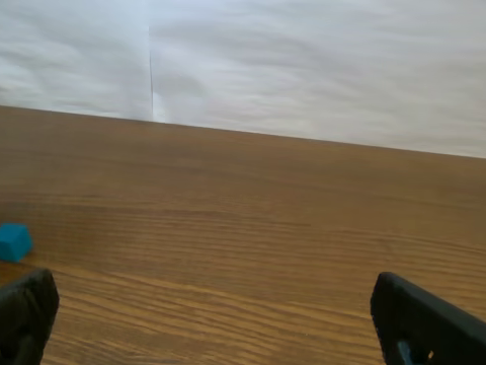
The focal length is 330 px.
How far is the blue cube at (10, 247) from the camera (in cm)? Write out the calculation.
Physical span ≈ 3.8 cm
Opposite edges: (10, 223), (10, 261)
Apparent span = 261 − 223 = 38 px
Depth = focal length × physical span / apparent span = 330 × 3.8 / 38 = 33.0 cm
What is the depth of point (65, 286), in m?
0.310
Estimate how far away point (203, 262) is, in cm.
34.6
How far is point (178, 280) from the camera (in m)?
0.324
